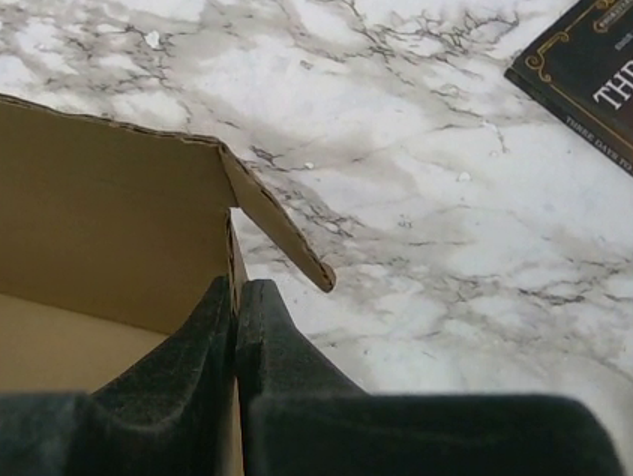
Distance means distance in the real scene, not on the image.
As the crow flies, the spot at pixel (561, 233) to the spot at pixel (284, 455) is 11.6 inches.
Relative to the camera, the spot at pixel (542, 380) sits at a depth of 10.9 inches.
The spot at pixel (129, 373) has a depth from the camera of 3.4 inches.
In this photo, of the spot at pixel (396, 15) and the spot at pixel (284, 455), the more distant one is the spot at pixel (396, 15).
